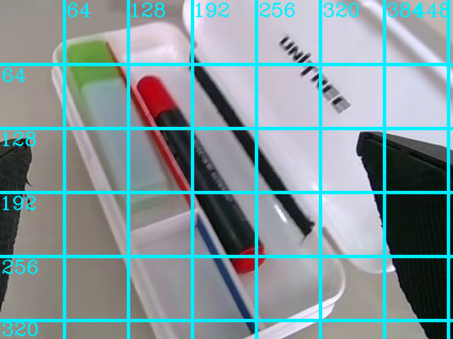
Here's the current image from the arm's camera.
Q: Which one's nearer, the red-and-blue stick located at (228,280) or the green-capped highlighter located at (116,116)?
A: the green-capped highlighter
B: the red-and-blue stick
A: B: the red-and-blue stick
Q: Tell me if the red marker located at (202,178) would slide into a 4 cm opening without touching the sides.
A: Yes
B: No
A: A: Yes
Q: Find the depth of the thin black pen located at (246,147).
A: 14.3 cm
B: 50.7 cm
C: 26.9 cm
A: C: 26.9 cm
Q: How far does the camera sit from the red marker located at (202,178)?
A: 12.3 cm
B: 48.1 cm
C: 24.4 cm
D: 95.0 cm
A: C: 24.4 cm
